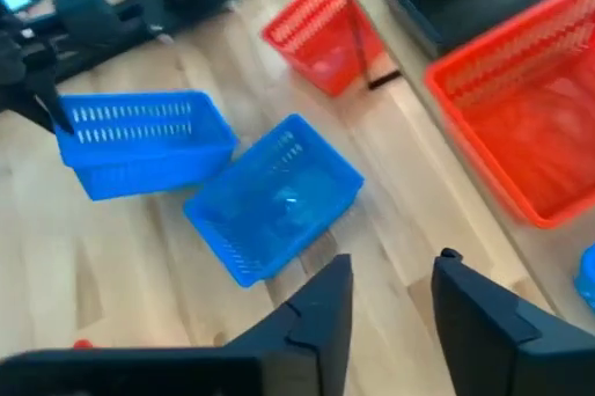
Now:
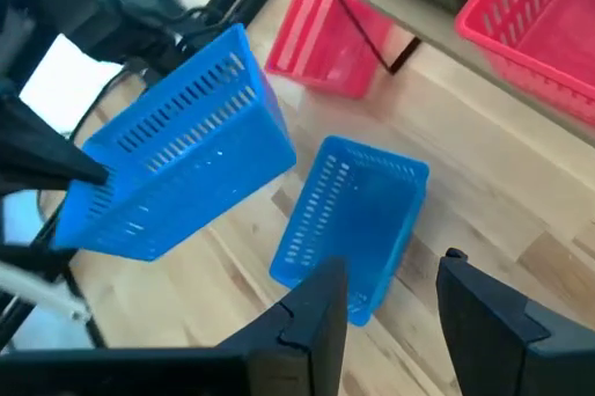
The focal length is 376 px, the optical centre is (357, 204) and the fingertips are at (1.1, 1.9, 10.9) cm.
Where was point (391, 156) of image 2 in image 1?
[339, 158]
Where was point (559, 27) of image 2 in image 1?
[503, 112]
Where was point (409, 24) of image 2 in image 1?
[395, 56]
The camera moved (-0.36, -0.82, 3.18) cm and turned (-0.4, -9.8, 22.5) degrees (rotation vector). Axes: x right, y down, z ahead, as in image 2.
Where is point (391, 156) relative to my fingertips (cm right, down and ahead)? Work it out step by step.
Same point in image 1: (339, 158)
Lens distortion: small
Without the rotation = (339, 158) rotated by (0.4, 9.8, -22.5) degrees = (385, 153)
Disparity in x = 385 - 391 = -6 px, too small to triangulate
Depth ≈ 34.0 cm
Right of the camera = (x - centre x) × depth / focal length = (391 - 357) × 34.0 / 376 = 3.1 cm
Down from the camera = (y - centre y) × depth / focal length = (156 - 204) × 34.0 / 376 = -4.3 cm
From the fingertips = (right, down, depth) - fingertips = (3.1, -4.3, 34.0) - (1.1, 1.9, 10.9) = (2.0, -6.2, 23.1) cm
Between the fingers? no
